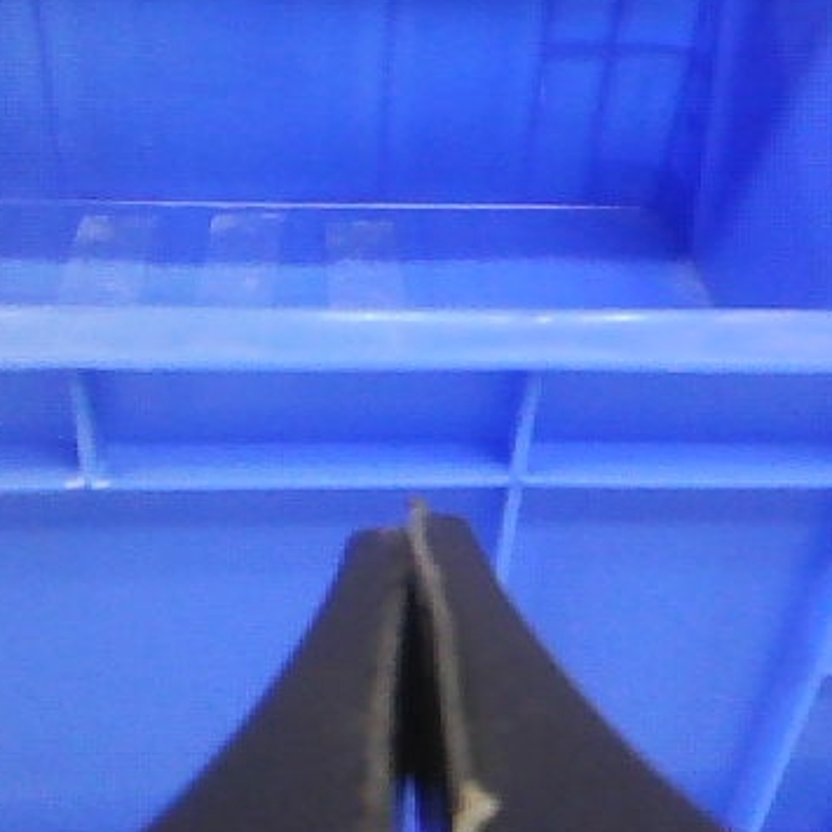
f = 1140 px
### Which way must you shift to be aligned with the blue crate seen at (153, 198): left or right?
Looks like left.

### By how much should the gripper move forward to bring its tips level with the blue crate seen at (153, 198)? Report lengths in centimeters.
That'd be 37.1 cm.

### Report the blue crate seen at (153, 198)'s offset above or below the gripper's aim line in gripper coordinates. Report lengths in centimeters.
Move 6.0 cm down.

